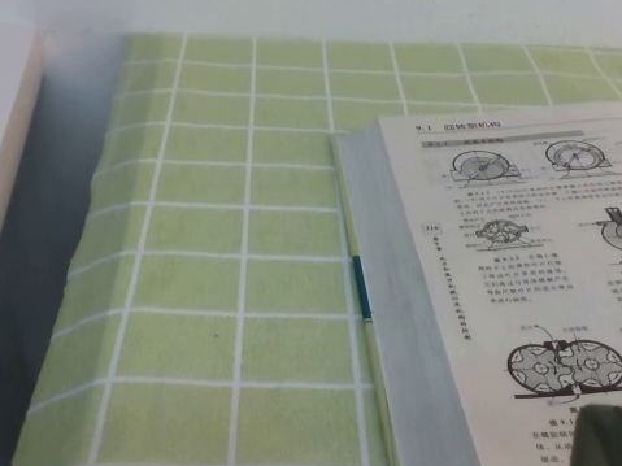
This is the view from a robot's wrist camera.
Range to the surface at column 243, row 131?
0.480 metres.

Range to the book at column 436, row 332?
0.319 metres.

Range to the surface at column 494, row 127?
0.453 metres.

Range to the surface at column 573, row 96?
0.538 metres.

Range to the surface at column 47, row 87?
0.613 metres.

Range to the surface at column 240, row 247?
0.389 metres.

